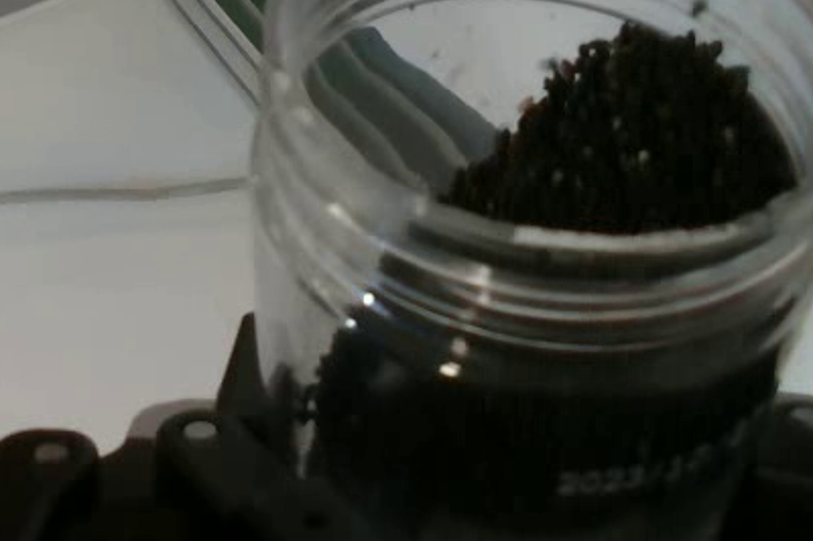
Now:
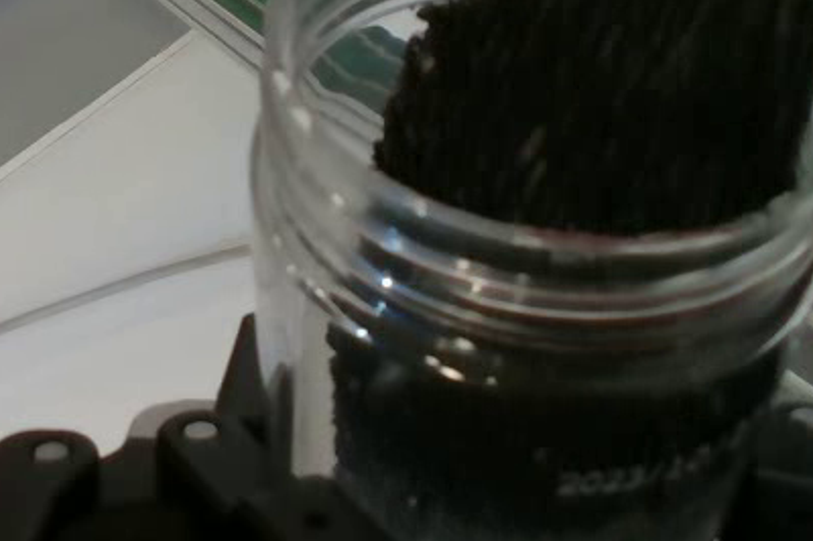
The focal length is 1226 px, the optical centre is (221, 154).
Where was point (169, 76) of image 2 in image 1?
[99, 6]
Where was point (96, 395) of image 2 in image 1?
out of view
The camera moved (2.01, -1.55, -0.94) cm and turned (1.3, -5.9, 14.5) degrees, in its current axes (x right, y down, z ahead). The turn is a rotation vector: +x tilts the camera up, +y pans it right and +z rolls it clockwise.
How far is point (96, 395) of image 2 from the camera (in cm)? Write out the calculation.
In image 1: out of view, so can't triangulate
Depth by eye ~ 73.5 cm
